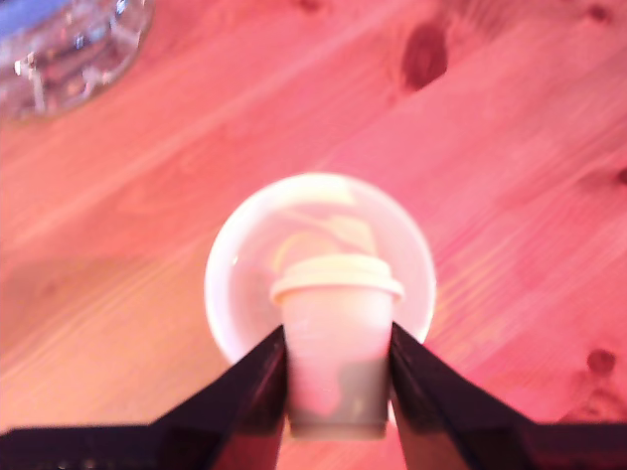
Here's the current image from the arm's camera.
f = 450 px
> Compared to the cup at pixel x=338, y=344, how much farther from the lens is point x=49, y=372? Use inches. Roughly is fine. Answer in JSON.
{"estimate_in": 4}
